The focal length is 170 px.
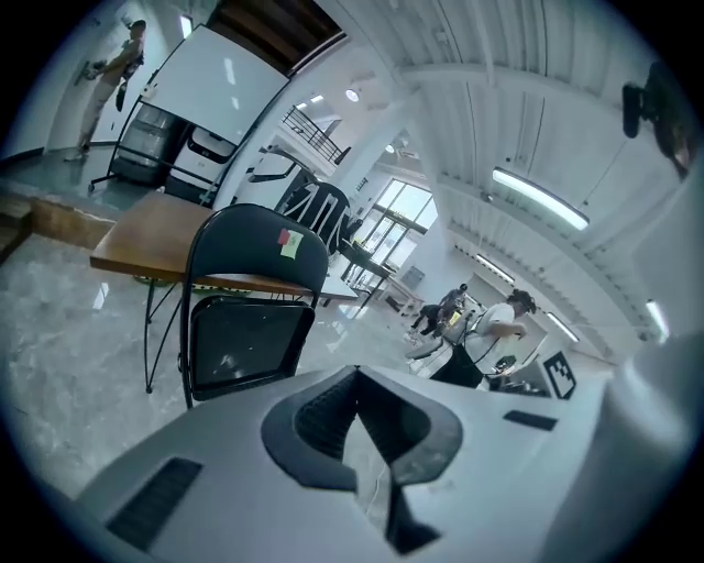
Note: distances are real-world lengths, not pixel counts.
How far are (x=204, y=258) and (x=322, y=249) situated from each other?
35.0 cm

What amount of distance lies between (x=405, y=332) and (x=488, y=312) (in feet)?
7.760

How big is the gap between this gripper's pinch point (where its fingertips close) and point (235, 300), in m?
0.428

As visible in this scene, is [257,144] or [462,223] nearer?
[257,144]

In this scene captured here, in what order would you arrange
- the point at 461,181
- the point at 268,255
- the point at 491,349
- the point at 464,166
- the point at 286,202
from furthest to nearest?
1. the point at 461,181
2. the point at 464,166
3. the point at 491,349
4. the point at 286,202
5. the point at 268,255

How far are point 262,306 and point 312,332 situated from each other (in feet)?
4.140

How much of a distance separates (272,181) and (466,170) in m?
2.789

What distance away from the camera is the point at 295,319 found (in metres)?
0.607

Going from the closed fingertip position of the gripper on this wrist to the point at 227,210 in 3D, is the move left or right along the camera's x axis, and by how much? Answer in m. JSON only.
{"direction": "left", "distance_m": 0.297}

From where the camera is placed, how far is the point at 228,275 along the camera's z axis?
38.7 centimetres

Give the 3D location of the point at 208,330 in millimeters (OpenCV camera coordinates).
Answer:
(-394, 128, 353)

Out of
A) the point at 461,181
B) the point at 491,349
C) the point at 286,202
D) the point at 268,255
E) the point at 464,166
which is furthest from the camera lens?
the point at 461,181

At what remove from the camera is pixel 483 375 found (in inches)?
43.92

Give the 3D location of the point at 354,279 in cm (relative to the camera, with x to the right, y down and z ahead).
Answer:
(-0.6, -4.9, 268.6)

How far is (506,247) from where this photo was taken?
2.967m

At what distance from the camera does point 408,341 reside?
301.3 cm

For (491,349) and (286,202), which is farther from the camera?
(491,349)

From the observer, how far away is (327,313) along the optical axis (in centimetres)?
211.9

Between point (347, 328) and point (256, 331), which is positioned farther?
point (347, 328)

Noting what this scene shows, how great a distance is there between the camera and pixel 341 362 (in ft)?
4.912

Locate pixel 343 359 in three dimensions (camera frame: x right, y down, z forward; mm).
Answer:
(-113, 757, 1565)

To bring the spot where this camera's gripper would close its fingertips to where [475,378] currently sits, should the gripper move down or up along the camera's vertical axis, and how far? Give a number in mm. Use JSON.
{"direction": "down", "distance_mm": 768}

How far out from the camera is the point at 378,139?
1483 mm

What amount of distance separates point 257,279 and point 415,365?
2.528 metres

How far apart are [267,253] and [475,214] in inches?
155.95

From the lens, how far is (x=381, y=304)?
407.3 cm

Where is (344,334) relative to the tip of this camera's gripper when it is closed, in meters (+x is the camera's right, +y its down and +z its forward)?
(-0.132, 0.576, 1.849)
